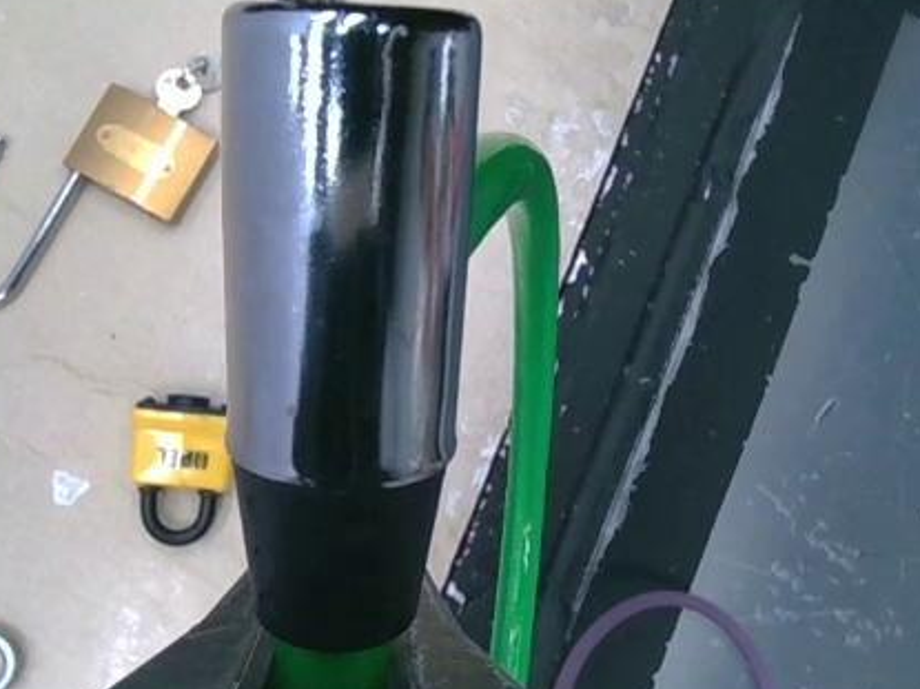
1. For a narrow frame that holds only half the photo, left or right, which half should go in so the lock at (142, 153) is excluded?
Right.
2. Pushed sideways the long way to the frame's border, which border does the lock hit, left or right?
Right.
